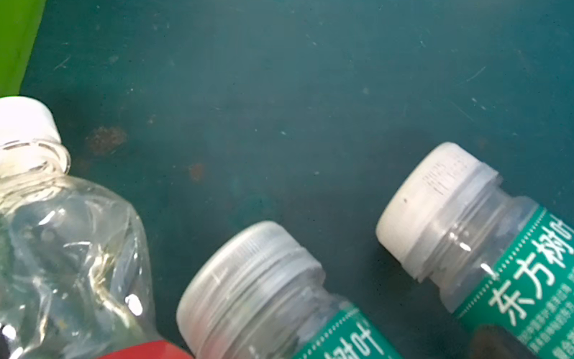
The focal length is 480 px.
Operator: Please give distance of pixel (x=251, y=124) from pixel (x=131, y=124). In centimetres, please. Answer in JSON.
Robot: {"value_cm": 5.1}
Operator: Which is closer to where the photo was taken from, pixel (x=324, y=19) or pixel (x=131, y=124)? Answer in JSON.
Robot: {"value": "pixel (x=131, y=124)"}
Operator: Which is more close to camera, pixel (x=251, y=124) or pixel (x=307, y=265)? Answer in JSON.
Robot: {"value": "pixel (x=307, y=265)"}
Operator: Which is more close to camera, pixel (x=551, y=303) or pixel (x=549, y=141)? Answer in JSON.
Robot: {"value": "pixel (x=551, y=303)"}
